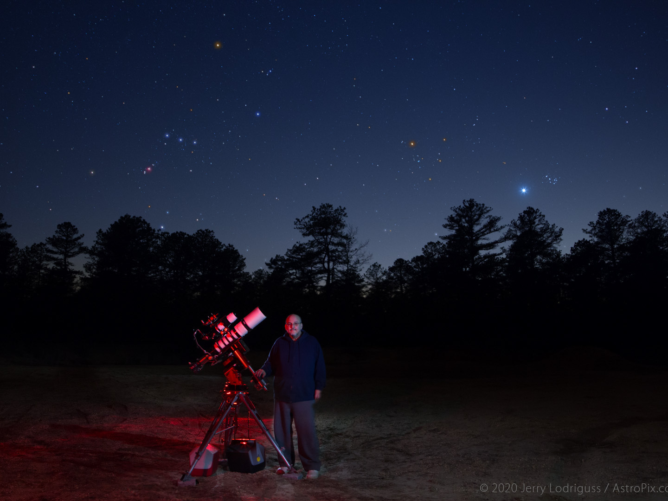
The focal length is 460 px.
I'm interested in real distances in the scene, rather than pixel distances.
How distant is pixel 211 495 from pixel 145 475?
1.14 m

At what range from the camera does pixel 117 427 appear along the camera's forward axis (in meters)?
8.69

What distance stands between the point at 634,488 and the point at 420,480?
2371 mm

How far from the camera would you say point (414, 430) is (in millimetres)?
8746

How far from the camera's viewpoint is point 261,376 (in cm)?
580

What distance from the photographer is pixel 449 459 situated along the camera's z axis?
682 cm

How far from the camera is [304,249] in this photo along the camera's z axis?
4629 cm

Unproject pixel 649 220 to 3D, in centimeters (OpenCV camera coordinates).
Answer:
(3100, -292, 4594)

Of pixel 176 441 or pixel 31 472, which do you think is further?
pixel 176 441

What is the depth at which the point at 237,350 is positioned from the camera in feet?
19.0

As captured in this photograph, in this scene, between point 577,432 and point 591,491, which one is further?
point 577,432

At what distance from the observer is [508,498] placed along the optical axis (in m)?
5.11

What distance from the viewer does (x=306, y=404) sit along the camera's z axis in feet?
19.2

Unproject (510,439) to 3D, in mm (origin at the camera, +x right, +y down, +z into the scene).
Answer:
(2881, 3104, 7597)

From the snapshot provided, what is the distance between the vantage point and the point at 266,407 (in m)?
11.7

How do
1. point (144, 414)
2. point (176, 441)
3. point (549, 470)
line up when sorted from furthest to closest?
1. point (144, 414)
2. point (176, 441)
3. point (549, 470)

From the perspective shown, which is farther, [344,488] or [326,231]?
[326,231]

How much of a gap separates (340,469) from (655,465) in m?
4.02

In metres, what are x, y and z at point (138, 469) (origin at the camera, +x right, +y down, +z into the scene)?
(-2.50, 2.81, 5.82)

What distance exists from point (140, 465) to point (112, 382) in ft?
28.1

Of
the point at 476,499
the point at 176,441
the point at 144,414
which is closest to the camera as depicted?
the point at 476,499

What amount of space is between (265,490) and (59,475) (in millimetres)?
2440

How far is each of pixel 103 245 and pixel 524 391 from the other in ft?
140
